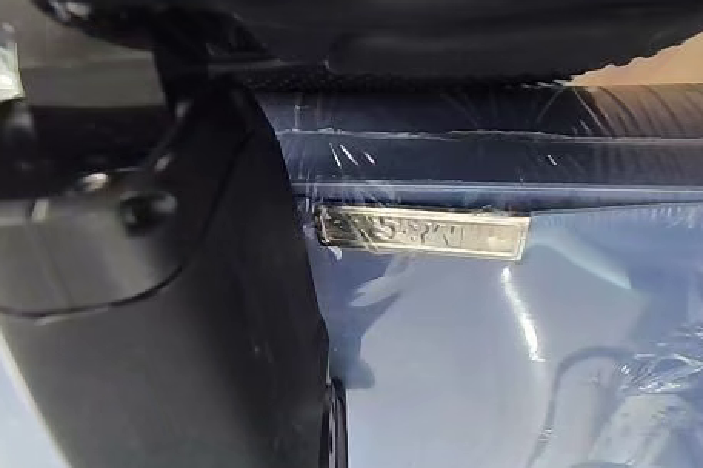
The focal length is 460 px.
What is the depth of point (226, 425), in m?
0.060
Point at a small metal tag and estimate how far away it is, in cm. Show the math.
Position in the image: (380, 230)
Endpoints: (317, 225), (525, 237)
Size in pixels = √((525 - 317)² + (237 - 225)²) = 208 px
Real size ≈ 4.0 cm
Distance from the camera = focal length × real size / size in pixels = 460 × 4.0 / 208 = 8.8 cm
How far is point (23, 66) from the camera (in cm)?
4.8
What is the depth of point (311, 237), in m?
0.092
